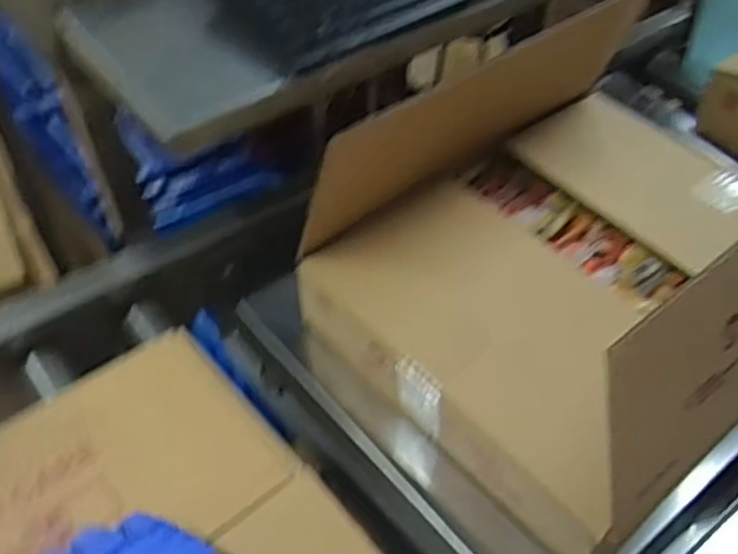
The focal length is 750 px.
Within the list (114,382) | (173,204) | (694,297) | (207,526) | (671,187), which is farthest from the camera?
(173,204)

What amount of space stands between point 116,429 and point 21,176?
101.6 cm

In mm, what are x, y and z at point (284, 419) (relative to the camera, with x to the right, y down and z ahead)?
(-90, 153, 796)

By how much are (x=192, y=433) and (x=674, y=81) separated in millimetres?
854

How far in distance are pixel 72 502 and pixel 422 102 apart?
371 millimetres

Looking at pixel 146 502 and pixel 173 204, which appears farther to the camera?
pixel 173 204

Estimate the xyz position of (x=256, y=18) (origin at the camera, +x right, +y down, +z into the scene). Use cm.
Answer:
(-9.2, -21.2, 64.4)

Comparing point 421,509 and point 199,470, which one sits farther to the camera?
point 421,509

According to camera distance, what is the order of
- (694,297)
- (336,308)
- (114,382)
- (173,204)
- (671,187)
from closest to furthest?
(694,297) → (114,382) → (336,308) → (671,187) → (173,204)

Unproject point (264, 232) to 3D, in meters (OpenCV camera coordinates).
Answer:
(-0.105, -0.043, 0.771)

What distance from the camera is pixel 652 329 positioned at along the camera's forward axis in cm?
40.2

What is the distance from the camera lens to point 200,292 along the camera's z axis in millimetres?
775

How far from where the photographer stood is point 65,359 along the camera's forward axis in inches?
27.52

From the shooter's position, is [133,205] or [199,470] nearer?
[199,470]

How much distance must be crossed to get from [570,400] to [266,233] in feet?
1.295

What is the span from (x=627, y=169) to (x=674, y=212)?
7.2 cm

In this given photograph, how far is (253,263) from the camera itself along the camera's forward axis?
2.560ft

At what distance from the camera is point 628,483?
46.0 cm

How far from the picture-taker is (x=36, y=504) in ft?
1.632

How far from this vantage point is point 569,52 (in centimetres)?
65.8

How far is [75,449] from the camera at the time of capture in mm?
526

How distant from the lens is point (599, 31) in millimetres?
661

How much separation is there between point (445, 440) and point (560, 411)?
14.7cm
